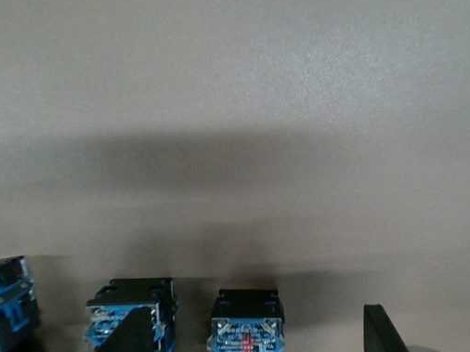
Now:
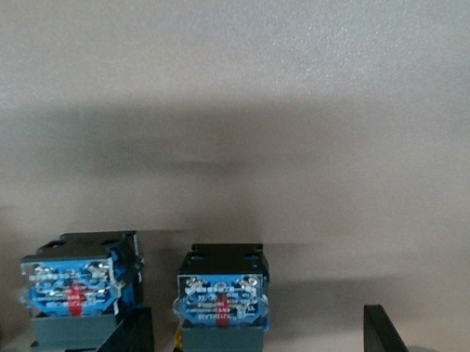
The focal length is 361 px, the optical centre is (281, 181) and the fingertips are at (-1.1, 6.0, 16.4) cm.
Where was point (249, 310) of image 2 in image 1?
[269, 348]
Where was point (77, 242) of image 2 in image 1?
[126, 288]
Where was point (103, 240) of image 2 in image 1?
[148, 286]
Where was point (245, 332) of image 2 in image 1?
out of view
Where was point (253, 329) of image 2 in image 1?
out of view
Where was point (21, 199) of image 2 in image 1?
[79, 249]
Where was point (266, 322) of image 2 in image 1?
out of view
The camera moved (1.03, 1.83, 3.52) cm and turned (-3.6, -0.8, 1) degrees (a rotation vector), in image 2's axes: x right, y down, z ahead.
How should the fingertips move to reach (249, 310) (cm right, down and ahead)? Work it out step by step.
Same point in image 1: (269, 348)
Lens distortion: small
With the camera's turn undone = (269, 348) rotated by (3.6, 0.8, -1) degrees = (277, 321)
Parallax in x = 277 − 249 = 28 px
Pixels from centre = 277 − 281 = -4 px
Depth = (focal length × move right − pixels from centre × move ahead) / parallax = (361 × 1.03 − (-4) × 3.52) / 28 = (371.83 − (-14.08)) / 28 = 385.91 / 28 = 13.8 cm
Right of the camera = (x − centre x) × depth / focal length = (249 − 281) × 13.8 / 361 = -1.2 cm
Down from the camera = (y − centre y) × depth / focal length = (310 − 181) × 13.8 / 361 = 4.9 cm
Offset = (right, down, depth) − fingertips = (-1.2, 4.9, 13.8) − (-1.1, 6.0, 16.4) = (-0.1, -1.1, -2.6) cm
Between the fingers? maybe
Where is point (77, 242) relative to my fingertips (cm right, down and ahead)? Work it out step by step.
Same point in image 1: (126, 288)
Lens distortion: small
With the camera's turn undone = (126, 288) rotated by (3.6, 0.8, -1) degrees = (136, 266)
Parallax in x = 136 − 77 = 59 px
Pixels from centre = 136 − 281 = -145 px
Depth = (focal length × move right − pixels from centre × move ahead) / parallax = (361 × 1.03 − (-145) × 3.52) / 59 = (371.83 − (-510.4)) / 59 = 882.23 / 59 = 15.0 cm
Right of the camera = (x − centre x) × depth / focal length = (77 − 281) × 15.0 / 361 = -8.5 cm
Down from the camera = (y − centre y) × depth / focal length = (242 − 181) × 15.0 / 361 = 2.5 cm
Offset = (right, down, depth) − fingertips = (-8.5, 2.5, 15.0) − (-1.1, 6.0, 16.4) = (-7.4, -3.5, -1.4) cm
Between the fingers? no
